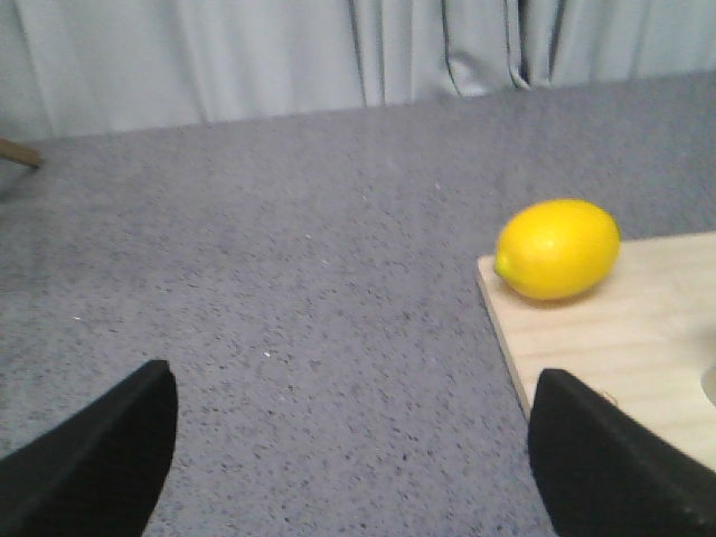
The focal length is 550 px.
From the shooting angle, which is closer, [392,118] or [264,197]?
[264,197]

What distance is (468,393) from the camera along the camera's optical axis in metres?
0.35

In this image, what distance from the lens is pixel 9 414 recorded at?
1.209 feet

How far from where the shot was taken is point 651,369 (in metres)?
0.34

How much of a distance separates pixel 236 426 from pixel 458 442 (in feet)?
0.45

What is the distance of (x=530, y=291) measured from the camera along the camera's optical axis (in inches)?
14.30

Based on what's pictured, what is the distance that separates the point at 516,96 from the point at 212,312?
45.6 centimetres

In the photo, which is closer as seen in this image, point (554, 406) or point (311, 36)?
point (554, 406)

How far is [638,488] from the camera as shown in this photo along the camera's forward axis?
77mm

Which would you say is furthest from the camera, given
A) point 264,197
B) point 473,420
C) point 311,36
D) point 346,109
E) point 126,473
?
point 346,109

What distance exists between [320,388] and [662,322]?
228 millimetres

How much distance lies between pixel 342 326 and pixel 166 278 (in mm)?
162

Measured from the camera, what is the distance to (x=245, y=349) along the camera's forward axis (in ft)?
1.30

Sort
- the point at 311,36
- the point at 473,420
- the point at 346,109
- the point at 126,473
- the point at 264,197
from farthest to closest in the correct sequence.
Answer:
1. the point at 346,109
2. the point at 311,36
3. the point at 264,197
4. the point at 473,420
5. the point at 126,473

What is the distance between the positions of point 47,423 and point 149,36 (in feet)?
1.40

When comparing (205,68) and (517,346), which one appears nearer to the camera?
(517,346)

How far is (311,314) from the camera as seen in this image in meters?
0.42

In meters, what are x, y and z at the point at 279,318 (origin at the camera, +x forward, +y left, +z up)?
(0.416, 0.060, -0.055)

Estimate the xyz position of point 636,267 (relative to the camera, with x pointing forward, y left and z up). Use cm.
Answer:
(40.3, -20.1, -1.6)

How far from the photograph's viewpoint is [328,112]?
67.5 cm

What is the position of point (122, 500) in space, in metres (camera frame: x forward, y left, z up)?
(0.086, 0.036, -0.039)

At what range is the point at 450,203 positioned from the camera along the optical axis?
51.1 cm

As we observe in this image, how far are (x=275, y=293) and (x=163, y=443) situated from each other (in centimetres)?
33.6
